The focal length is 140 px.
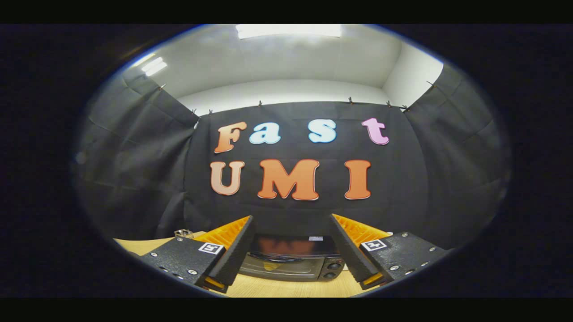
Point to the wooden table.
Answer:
(286, 288)

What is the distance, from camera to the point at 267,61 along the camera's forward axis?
1.722 metres

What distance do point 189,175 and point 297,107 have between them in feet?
3.680

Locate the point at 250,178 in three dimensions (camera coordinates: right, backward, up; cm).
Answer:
(-26.0, -91.6, -10.6)

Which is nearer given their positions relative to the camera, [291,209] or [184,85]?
[291,209]

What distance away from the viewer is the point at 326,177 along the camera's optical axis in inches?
33.05

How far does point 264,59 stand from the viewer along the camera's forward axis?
5.535ft

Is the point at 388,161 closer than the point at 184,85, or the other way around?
the point at 388,161

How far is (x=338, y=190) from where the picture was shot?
0.804 metres

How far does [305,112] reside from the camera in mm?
1037

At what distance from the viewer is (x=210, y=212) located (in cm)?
90.3

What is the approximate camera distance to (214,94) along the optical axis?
2064mm

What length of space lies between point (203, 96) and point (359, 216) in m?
3.059

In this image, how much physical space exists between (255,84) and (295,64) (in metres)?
0.795

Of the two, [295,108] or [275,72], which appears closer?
[295,108]

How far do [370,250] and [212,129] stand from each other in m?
1.381

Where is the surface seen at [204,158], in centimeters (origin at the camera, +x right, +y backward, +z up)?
(-71.3, -104.5, 5.7)

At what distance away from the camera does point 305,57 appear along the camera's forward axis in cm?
166.3

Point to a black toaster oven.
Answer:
(293, 259)
